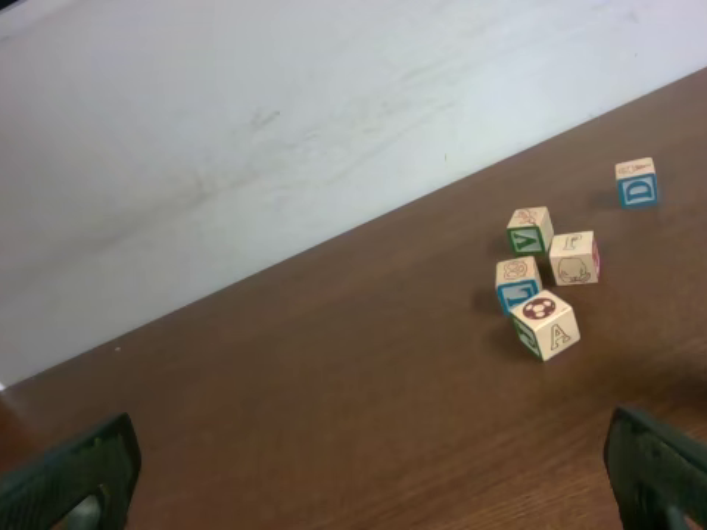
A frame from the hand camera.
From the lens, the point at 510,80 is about 579 mm away.
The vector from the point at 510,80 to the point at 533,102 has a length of 44 mm.
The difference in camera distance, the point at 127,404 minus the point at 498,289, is 153 mm.
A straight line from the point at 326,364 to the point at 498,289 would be 161 mm long.
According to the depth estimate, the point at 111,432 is 86 mm from the camera.
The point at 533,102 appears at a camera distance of 593 mm.
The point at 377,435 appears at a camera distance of 326 mm.
